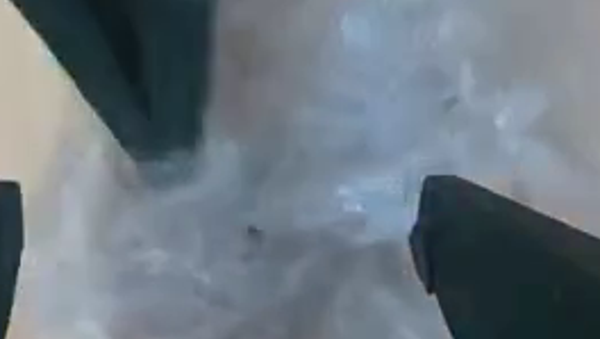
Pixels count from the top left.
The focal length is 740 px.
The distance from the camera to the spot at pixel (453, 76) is 227 mm.
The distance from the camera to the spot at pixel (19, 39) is 254 mm.
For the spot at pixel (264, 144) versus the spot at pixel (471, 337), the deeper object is the spot at pixel (264, 144).
